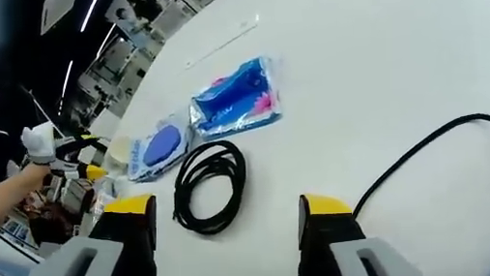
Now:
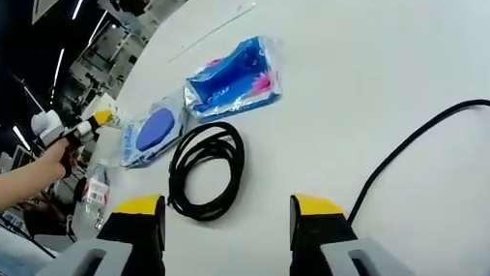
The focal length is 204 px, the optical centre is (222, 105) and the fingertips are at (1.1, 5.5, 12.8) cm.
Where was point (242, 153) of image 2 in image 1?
[243, 170]
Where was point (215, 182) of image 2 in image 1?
[217, 198]
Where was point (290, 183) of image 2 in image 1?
[289, 199]
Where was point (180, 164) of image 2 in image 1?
[185, 180]
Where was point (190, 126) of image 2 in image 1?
[195, 144]
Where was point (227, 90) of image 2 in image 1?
[231, 109]
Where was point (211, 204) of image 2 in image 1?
[213, 219]
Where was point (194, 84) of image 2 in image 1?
[199, 103]
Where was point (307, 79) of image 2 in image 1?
[307, 99]
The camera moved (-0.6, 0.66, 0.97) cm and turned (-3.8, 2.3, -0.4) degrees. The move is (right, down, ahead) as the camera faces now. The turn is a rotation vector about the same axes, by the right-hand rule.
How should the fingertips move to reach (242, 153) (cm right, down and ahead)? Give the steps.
In image 1: (243, 170)
Lens distortion: small
With the camera's turn undone = (243, 170) rotated by (3.8, -2.3, 0.4) degrees = (234, 155)
Disparity in x = 234 - 242 = -8 px, too small to triangulate
Depth: about 18.0 cm
Right of the camera = (x - centre x) * depth / focal length = (242 - 222) * 18.0 / 204 = 1.8 cm
Down from the camera = (y - centre y) * depth / focal length = (153 - 105) * 18.0 / 204 = 4.2 cm
From the fingertips = (right, down, depth) - fingertips = (1.8, 4.2, 18.0) - (1.1, 5.5, 12.8) = (0.7, -1.3, 5.2) cm
If I closed now, would that point be between the fingertips? no
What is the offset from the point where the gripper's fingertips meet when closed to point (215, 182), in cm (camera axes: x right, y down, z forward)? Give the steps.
In image 1: (217, 198)
Lens distortion: small
With the camera's turn undone = (217, 198) rotated by (3.8, -2.3, 0.4) degrees = (208, 182)
Disparity in x = 208 - 215 = -7 px, too small to triangulate
Depth: about 20.7 cm
Right of the camera: about -0.8 cm
Down from the camera: about 8.2 cm
From the fingertips = (right, down, depth) - fingertips = (-0.8, 8.2, 20.7) - (1.1, 5.5, 12.8) = (-1.9, 2.7, 7.9) cm
If I closed now, would that point be between the fingertips? no
